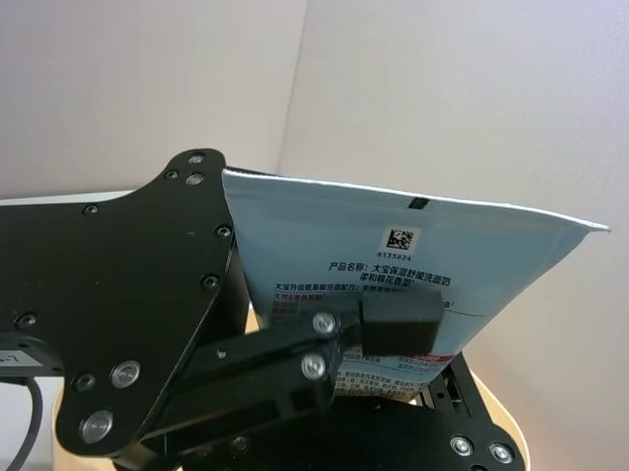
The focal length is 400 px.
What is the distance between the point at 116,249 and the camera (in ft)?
0.326

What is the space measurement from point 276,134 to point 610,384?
0.606 meters

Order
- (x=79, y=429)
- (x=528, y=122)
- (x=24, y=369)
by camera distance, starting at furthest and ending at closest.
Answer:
(x=528, y=122) → (x=24, y=369) → (x=79, y=429)

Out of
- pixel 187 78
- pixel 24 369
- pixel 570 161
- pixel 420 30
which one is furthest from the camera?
pixel 187 78

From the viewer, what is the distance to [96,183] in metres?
0.625

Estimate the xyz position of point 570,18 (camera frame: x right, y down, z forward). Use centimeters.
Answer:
(19.2, -16.3, 29.3)

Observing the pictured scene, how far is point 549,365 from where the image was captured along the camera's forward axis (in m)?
0.345

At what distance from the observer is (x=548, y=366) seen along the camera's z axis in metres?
0.346

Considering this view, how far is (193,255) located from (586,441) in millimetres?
383

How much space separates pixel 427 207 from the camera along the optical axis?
0.260 ft

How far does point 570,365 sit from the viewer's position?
328mm

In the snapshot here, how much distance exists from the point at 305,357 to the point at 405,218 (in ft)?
0.120

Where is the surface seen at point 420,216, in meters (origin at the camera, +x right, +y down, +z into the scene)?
(0.022, -0.004, 0.081)

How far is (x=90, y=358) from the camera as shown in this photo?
8.1cm

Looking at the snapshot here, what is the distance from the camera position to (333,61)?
55.6cm

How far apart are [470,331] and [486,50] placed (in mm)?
337

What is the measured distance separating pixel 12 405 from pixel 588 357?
1.635 ft

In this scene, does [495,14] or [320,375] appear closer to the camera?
[320,375]

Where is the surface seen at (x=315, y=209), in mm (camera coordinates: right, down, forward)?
(0, -5, 82)

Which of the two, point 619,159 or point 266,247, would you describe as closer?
point 266,247

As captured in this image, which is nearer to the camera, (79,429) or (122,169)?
(79,429)

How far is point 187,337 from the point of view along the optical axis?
83 mm

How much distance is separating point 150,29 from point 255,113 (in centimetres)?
21.0
